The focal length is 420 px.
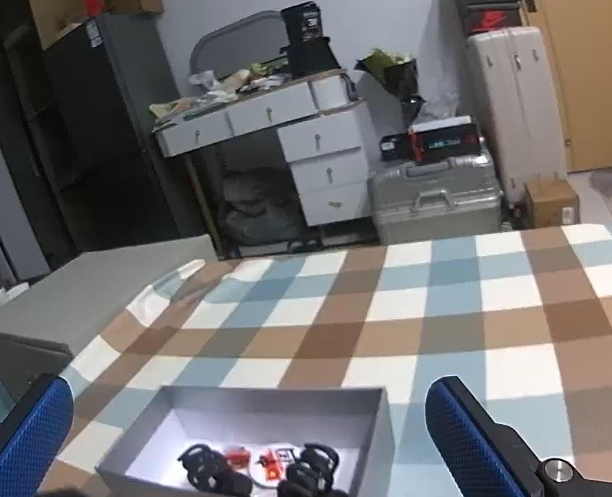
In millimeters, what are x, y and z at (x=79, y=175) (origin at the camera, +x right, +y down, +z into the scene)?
(-1298, -430, 2182)

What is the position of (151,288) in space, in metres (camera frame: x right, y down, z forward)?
(-0.236, 0.061, 0.620)

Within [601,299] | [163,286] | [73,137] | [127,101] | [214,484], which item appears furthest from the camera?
[73,137]

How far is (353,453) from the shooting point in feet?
0.932

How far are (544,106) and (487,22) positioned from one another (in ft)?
1.304

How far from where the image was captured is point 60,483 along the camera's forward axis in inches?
11.83

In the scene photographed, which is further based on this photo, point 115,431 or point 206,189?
point 206,189

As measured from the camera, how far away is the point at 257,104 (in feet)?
5.671

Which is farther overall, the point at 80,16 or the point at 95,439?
the point at 80,16

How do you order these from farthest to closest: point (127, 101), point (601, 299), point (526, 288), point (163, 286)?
point (127, 101)
point (163, 286)
point (526, 288)
point (601, 299)

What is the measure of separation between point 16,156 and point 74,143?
70.7cm

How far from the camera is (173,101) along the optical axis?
2237mm

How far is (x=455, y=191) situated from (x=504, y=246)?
3.123ft

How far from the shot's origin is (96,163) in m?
2.084

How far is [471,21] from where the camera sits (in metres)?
1.423

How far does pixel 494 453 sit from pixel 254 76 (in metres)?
1.958

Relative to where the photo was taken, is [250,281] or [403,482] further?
[250,281]

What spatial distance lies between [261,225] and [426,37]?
124.9 centimetres

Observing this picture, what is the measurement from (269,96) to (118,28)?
0.963 m

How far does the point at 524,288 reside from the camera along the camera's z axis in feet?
1.367

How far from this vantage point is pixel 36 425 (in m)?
0.076

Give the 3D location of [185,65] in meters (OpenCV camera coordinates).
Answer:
(-0.670, -1.062, 2.221)

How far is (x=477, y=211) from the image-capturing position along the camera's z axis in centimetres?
139.5
